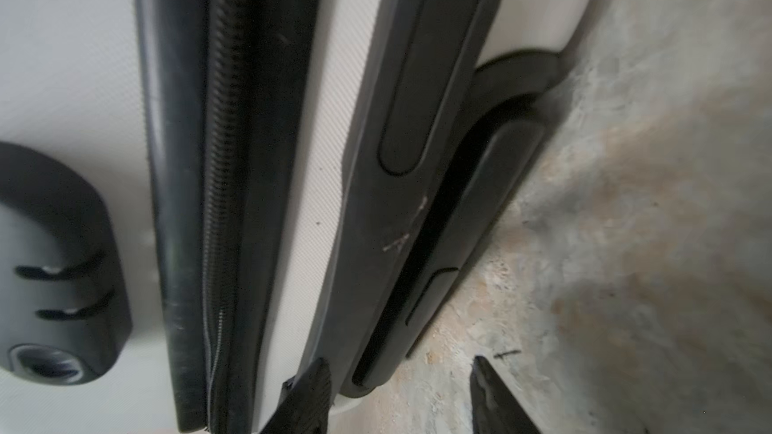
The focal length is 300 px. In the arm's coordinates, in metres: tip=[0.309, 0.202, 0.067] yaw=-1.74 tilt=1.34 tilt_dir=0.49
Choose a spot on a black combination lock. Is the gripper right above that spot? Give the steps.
Black combination lock: pixel (42, 261)
Going straight down, the gripper lands at: (524, 368)
Gap right in the picture ≈ 0.004 m
Gap up in the picture ≈ 0.026 m
Picture right, in the arm's axes = (cos(yaw), sin(yaw)) = (cos(-1.74), sin(-1.74)) = (-0.168, -0.986)
Picture up, in the arm's axes = (-sin(yaw), cos(yaw)) = (0.986, -0.168)
Move = gap right × picture right + gap up × picture up = 0.004 × (-0.168, -0.986) + 0.026 × (0.986, -0.168) = (0.025, -0.008) m
Goal = tip + move = (0.309, 0.202) + (0.025, -0.008) = (0.334, 0.194) m
Distance to move = √(0.025² + (-0.008)²) = 0.026 m
Lined up (within 0.02 m)? 0.026 ≥ 0.02, so no
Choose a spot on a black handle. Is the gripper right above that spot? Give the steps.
Black handle: pixel (425, 101)
Going straight down, the gripper lands at: (524, 368)
Gap right in the picture ≈ 0.052 m (as if seen from straight overhead; perspective puts the point's pixel left of the landing spot)
Gap up in the picture ≈ 0.057 m
Picture right, in the arm's axes = (cos(yaw), sin(yaw)) = (cos(-1.74), sin(-1.74)) = (-0.168, -0.986)
Picture up, in the arm's axes = (-sin(yaw), cos(yaw)) = (0.986, -0.168)
Move = gap right × picture right + gap up × picture up = 0.052 × (-0.168, -0.986) + 0.057 × (0.986, -0.168) = (0.047, -0.061) m
Goal = tip + move = (0.309, 0.202) + (0.047, -0.061) = (0.356, 0.141) m
Distance to move = √(0.047² + (-0.061)²) = 0.077 m
Lined up (within 0.02 m)? 0.077 ≥ 0.02, so no
